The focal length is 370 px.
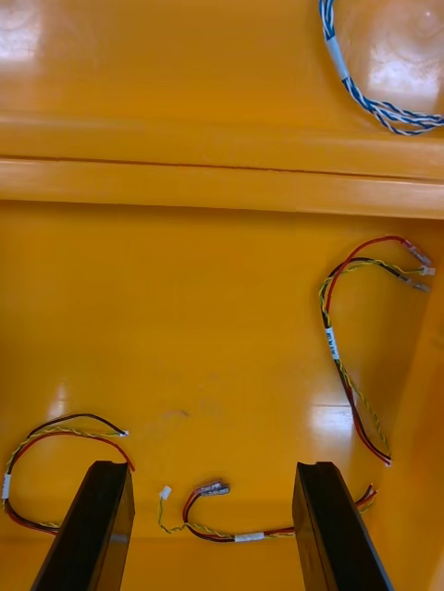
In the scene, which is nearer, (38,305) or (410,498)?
(38,305)

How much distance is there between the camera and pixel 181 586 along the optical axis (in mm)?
271

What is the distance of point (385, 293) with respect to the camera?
0.228 metres

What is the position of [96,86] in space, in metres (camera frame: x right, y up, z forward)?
(-0.063, 0.105, 0.180)

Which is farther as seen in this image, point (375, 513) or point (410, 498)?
point (375, 513)

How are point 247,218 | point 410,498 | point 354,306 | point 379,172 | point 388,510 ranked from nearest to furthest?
point 379,172
point 247,218
point 354,306
point 410,498
point 388,510

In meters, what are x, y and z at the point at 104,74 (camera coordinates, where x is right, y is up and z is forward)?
(-0.058, 0.110, 0.178)

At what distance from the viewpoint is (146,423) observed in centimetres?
25.0

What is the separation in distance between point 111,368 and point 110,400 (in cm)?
2.5

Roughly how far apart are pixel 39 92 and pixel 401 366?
0.883 feet

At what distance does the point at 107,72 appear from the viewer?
0.178 meters

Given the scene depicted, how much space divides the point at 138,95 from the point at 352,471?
290 mm

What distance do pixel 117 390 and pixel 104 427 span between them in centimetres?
3.2

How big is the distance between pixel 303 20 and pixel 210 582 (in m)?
0.367

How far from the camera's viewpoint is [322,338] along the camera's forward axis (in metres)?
0.237

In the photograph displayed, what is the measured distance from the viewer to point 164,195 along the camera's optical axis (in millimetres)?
139

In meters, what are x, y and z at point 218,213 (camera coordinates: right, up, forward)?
(-0.002, 0.046, 0.206)

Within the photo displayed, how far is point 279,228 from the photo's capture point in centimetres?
21.1

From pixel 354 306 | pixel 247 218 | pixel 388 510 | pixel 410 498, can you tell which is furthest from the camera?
pixel 388 510

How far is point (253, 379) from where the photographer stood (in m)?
0.244

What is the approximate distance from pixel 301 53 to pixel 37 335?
21.6 cm

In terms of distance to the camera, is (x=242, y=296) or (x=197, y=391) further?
(x=197, y=391)

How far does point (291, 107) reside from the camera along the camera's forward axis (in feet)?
0.620
